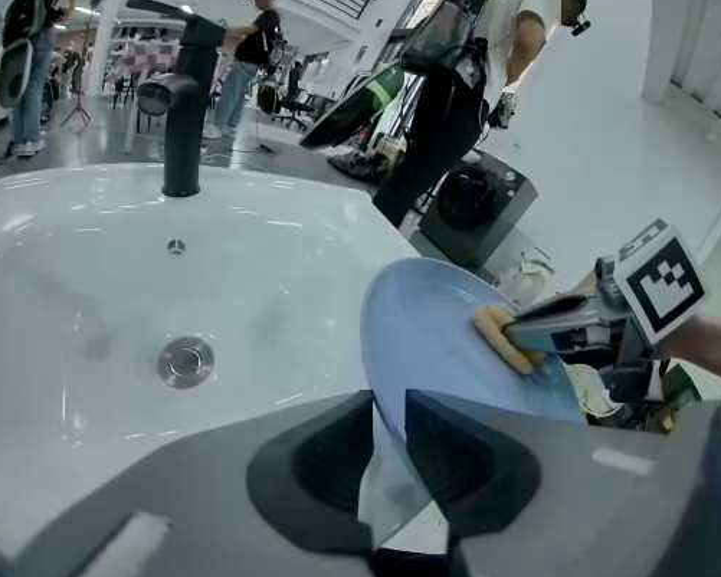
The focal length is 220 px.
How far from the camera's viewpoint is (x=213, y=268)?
0.175 meters

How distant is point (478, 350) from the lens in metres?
0.191

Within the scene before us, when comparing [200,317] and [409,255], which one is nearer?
[200,317]

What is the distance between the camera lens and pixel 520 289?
1.220 m

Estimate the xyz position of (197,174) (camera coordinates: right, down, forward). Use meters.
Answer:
(-0.191, -0.130, 0.209)

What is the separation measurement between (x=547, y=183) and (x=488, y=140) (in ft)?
2.588

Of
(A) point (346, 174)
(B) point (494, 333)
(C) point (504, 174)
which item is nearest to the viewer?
(B) point (494, 333)

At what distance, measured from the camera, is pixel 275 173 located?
1.539 metres

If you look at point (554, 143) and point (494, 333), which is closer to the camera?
point (494, 333)

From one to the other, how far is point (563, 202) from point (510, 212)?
71.0 centimetres

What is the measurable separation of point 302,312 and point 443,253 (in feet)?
5.566

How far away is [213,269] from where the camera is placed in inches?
6.84

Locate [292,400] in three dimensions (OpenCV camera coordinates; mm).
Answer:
(-45, 72, 130)

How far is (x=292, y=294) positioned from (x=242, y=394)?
94mm

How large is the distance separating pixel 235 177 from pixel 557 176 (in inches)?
92.40

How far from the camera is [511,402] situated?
0.513ft

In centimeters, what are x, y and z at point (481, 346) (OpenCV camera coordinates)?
(11.9, 5.8, 19.2)

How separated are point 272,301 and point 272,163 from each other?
6.368ft

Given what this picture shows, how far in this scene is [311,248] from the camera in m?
0.242

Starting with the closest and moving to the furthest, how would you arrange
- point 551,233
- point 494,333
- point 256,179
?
point 494,333
point 256,179
point 551,233

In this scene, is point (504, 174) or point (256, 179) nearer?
point (256, 179)

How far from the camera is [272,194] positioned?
0.894 ft

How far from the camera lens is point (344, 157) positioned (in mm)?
2176
